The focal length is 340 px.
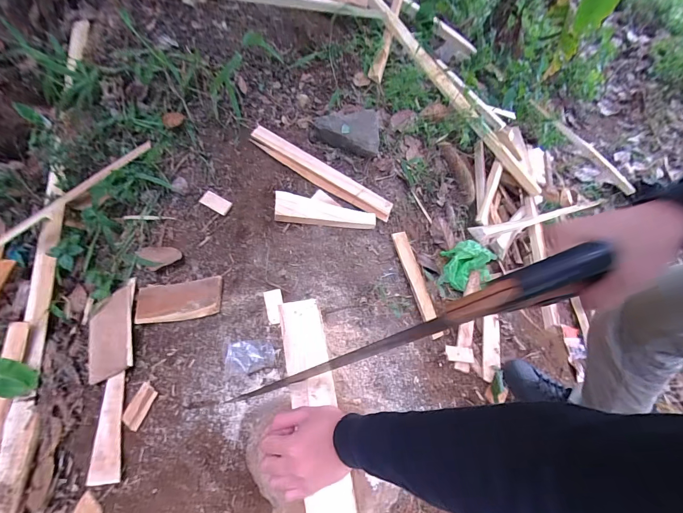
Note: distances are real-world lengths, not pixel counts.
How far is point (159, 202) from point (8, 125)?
0.70m

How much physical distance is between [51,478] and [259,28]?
118.1 centimetres

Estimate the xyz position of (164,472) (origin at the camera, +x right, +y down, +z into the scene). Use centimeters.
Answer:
(-30.5, 37.2, 57.9)

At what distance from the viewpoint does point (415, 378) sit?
0.73 m

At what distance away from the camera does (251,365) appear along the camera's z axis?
2.074ft

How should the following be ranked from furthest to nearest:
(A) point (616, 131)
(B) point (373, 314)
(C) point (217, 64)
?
(A) point (616, 131)
(C) point (217, 64)
(B) point (373, 314)

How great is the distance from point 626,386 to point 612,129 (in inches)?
82.06

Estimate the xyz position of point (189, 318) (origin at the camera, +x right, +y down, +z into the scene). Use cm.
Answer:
(-31.7, 13.0, 69.8)

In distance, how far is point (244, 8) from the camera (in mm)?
986

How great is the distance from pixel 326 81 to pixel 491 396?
0.95 meters

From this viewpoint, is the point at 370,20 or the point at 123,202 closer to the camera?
the point at 123,202

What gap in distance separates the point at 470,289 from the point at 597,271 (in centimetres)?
73.5

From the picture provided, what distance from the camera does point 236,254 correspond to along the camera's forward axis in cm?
76.5

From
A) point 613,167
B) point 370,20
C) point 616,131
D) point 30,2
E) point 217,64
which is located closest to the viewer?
point 217,64

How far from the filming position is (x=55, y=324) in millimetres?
819

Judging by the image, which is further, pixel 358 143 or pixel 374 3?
pixel 374 3

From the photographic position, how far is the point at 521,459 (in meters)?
0.21

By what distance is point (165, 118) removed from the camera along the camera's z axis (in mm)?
833

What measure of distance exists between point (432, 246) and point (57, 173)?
3.449ft

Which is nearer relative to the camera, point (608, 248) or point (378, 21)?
point (608, 248)

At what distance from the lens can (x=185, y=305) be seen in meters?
0.70

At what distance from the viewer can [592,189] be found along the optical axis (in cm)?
169.9

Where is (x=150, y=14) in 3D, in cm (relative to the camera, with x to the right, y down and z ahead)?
(-52.1, -66.1, 91.5)
